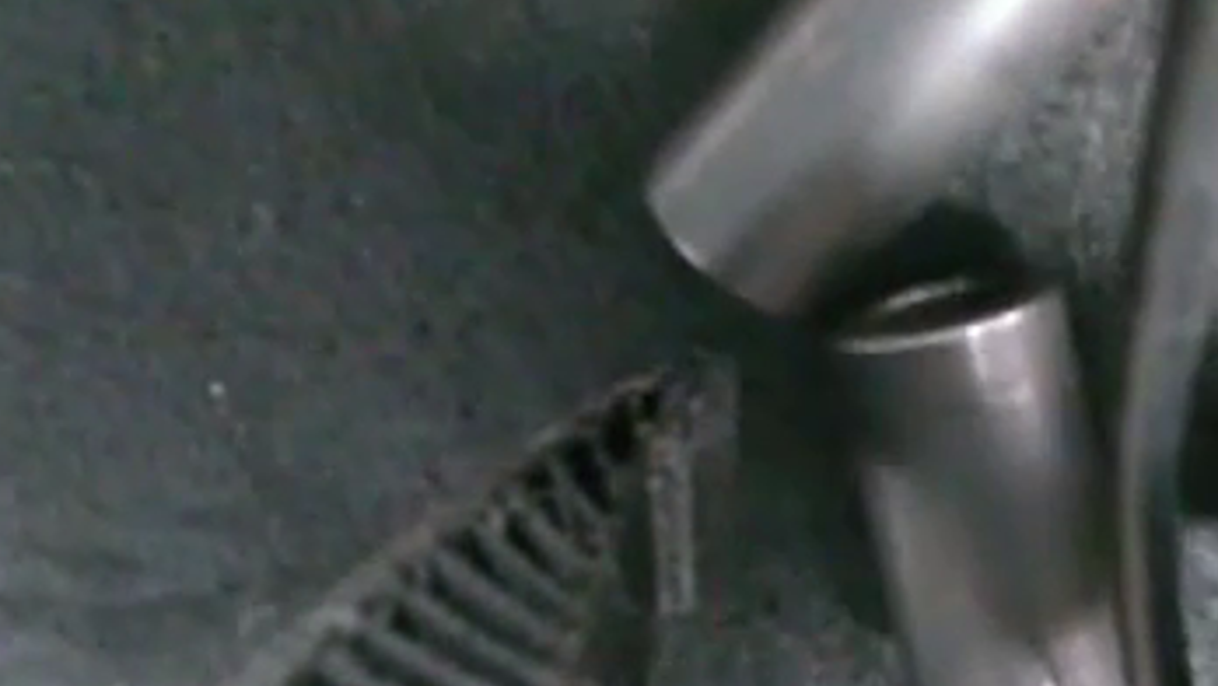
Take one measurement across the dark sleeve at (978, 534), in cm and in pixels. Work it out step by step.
True size ≈ 1.7 cm
Endpoints: (881, 552), (1095, 513)
Apparent size = √((1095 - 881)² + (552 - 513)²) = 218 px
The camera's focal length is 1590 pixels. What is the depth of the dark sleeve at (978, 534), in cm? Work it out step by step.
Depth = focal length · true size / apparent size = 1590 · 1.7 / 218 = 12.4 cm
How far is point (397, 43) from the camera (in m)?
0.150
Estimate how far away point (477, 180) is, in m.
0.151
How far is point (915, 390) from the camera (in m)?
0.122
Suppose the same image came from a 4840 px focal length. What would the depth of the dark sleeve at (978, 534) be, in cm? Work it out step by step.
Depth = focal length · true size / apparent size = 4840 · 1.7 / 218 = 37.7 cm
